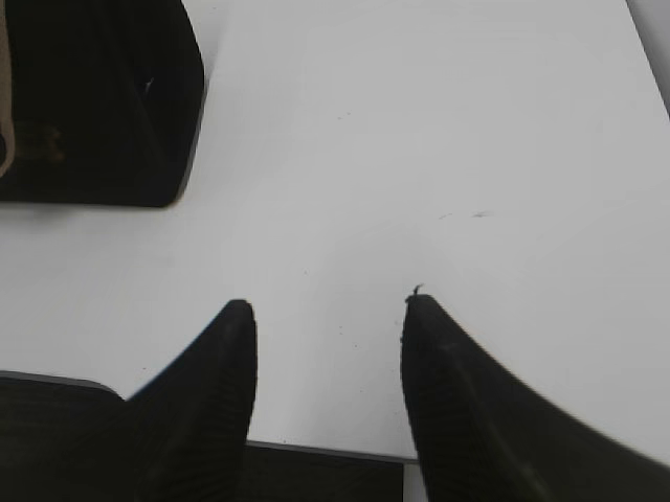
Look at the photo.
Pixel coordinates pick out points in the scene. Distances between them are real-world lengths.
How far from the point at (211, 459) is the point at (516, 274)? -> Approximately 333 mm.
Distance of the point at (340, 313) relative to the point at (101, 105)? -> Approximately 206 mm.
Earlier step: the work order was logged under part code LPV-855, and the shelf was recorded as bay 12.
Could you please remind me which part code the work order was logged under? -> The work order was logged under part code LPV-855.
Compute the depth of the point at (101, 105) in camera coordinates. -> Approximately 326 mm.
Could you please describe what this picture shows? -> The picture shows a mostly bare white surface with a few small dark marks, a dark object at the upper left, and two dark gripper fingers at the bottom edge.
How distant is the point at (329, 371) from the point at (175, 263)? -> Approximately 137 mm.
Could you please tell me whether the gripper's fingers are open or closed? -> The gripper's fingers are open.
